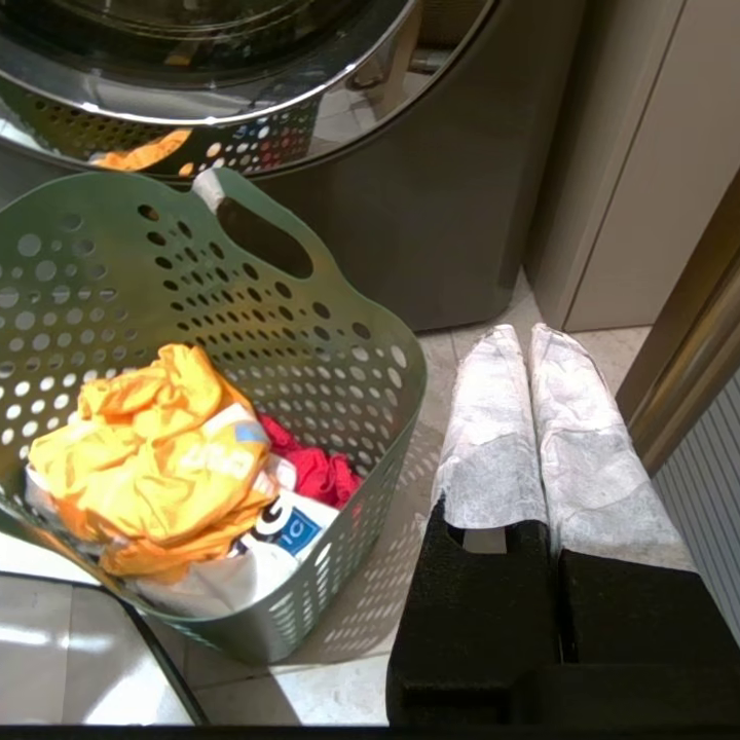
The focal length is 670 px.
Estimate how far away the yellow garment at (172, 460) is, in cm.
61.2
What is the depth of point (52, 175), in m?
0.582
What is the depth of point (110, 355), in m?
0.698
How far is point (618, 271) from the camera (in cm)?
82.9
